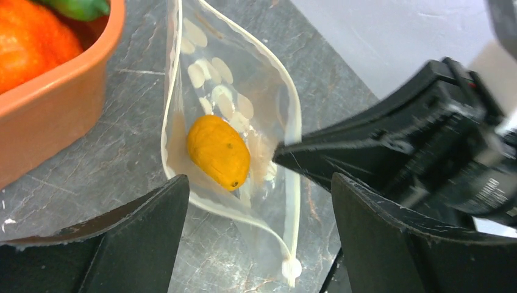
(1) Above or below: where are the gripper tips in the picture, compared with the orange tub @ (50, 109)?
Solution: Below
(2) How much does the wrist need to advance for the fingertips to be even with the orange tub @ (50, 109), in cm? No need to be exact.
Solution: About 6 cm
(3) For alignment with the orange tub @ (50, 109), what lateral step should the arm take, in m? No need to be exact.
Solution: Left by 0.14 m
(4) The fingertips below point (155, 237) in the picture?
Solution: No
